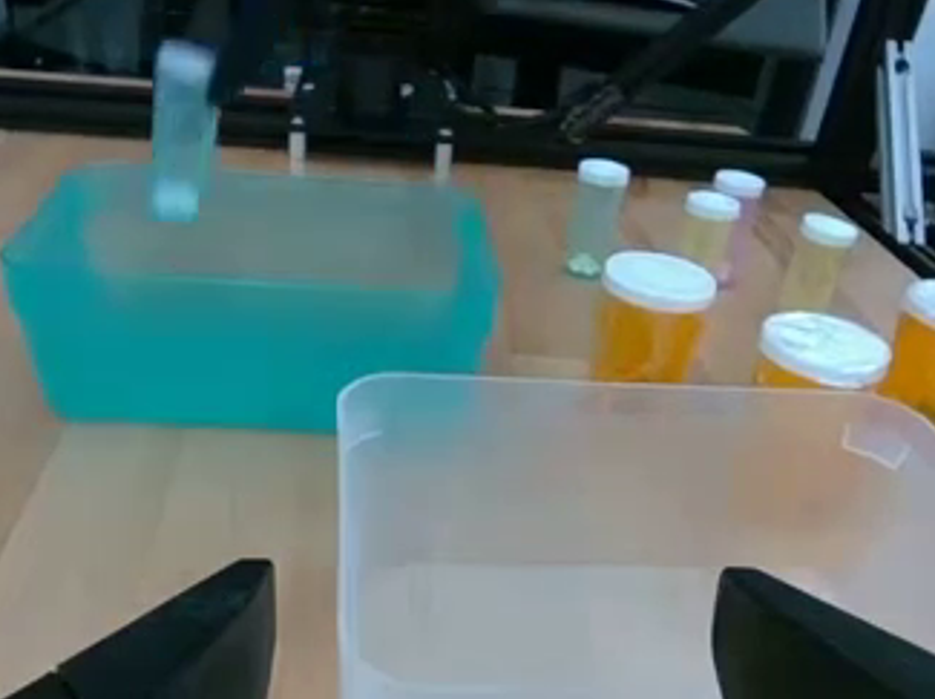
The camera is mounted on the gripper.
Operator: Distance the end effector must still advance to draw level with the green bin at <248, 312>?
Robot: 25.0 cm
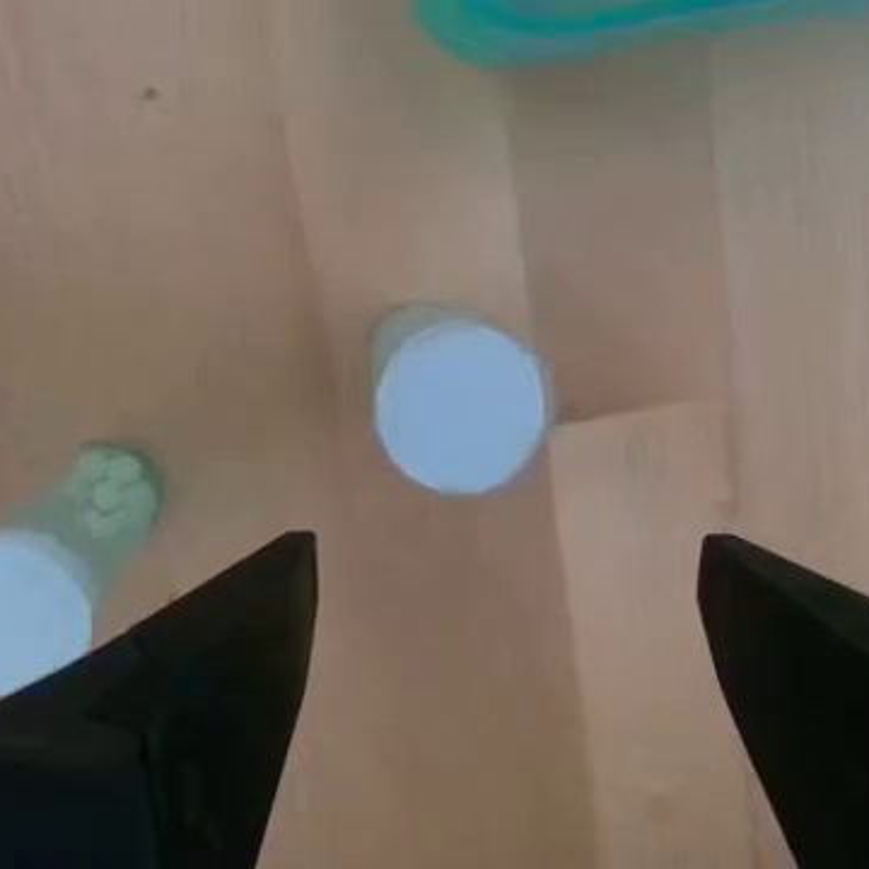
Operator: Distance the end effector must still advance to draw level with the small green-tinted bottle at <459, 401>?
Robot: 1.0 cm
